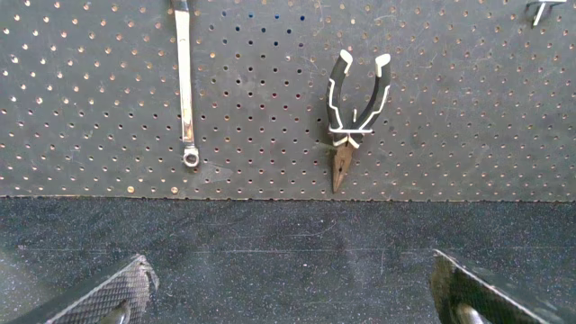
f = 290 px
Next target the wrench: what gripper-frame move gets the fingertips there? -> 10.8 cm to the left, 6.6 cm up, 23.0 cm forward
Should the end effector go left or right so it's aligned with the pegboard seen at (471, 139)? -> right
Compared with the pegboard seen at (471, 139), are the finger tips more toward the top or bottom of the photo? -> bottom
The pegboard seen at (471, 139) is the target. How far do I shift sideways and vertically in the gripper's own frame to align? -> 21.2 cm to the right, 5.7 cm down
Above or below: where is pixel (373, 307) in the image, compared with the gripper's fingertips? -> below
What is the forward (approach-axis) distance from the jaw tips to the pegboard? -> 26.9 cm
